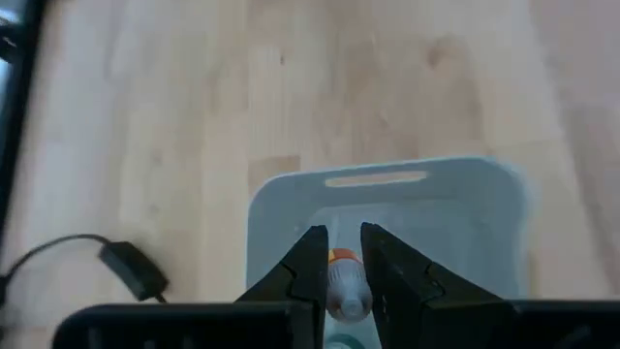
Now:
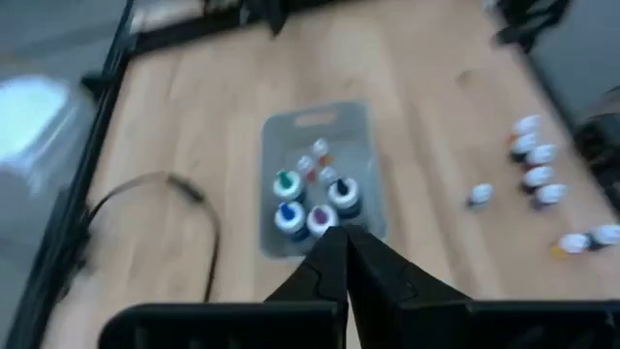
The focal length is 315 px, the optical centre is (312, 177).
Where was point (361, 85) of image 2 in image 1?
[470, 49]
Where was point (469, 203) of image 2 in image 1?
out of view
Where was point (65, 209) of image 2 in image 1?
out of view
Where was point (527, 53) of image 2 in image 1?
out of view
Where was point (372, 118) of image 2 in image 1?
[497, 135]
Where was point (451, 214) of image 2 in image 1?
out of view
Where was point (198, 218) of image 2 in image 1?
hidden
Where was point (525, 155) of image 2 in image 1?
out of view
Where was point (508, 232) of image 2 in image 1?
out of view
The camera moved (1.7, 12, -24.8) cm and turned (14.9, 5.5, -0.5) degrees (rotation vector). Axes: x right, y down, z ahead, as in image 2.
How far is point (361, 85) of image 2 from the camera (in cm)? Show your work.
Match in image 1: (470, 49)
Lens distortion: small
With the camera's turn undone = (470, 49) rotated by (-14.9, -5.5, 0.5) degrees = (426, 141)
Disparity in x = 426 - 361 = 65 px
Pixels from centre = 426 - 312 = 114 px
Depth = (focal length · move right - pixels from centre · move ahead) / disparity = (315 · 1.7 - 114 · (-24.8)) / 65 = (535.5 - (-2827.2)) / 65 = 3362.7 / 65 = 51.7 cm
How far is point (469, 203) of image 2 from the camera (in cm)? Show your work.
Match in image 1: out of view, so can't triangulate
Estimated depth ≈ 38.7 cm
